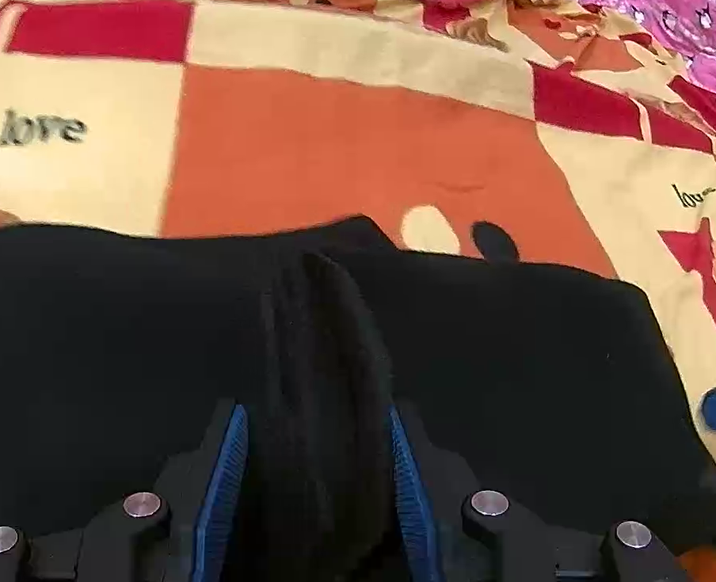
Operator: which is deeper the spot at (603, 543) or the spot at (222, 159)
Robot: spot at (222, 159)
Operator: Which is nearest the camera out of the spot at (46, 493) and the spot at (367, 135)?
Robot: spot at (46, 493)
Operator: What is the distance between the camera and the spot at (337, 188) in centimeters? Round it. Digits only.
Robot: 26
